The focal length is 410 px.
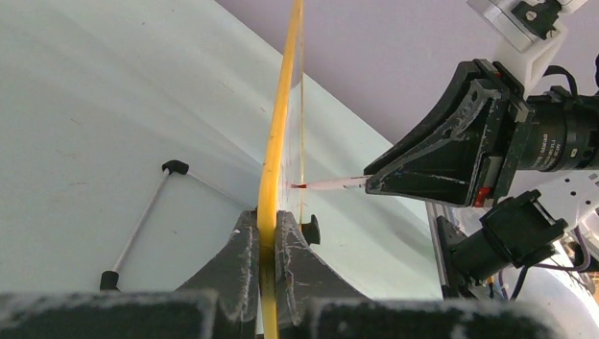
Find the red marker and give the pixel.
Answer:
(336, 183)

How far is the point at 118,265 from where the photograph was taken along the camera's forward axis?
0.912ft

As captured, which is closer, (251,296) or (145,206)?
(251,296)

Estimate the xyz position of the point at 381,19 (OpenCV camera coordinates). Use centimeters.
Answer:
(14.5, -26.7, 74.4)

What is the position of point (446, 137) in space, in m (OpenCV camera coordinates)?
(0.109, -0.023, 0.312)

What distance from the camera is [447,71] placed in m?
0.774

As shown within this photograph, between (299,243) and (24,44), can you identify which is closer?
(299,243)

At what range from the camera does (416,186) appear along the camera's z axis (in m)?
0.337

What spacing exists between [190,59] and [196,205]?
0.812 ft

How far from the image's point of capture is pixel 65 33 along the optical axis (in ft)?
1.316

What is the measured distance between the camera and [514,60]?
0.949ft

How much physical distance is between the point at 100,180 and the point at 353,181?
0.669 ft

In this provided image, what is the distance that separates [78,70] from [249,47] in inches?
13.90

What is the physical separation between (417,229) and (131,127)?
44.6cm

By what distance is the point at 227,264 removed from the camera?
3.62 inches

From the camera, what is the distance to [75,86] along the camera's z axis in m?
0.363

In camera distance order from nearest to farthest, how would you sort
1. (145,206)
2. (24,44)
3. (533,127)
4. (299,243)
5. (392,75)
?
1. (299,243)
2. (533,127)
3. (145,206)
4. (24,44)
5. (392,75)

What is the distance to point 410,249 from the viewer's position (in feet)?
1.903

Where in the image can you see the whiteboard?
(280, 128)
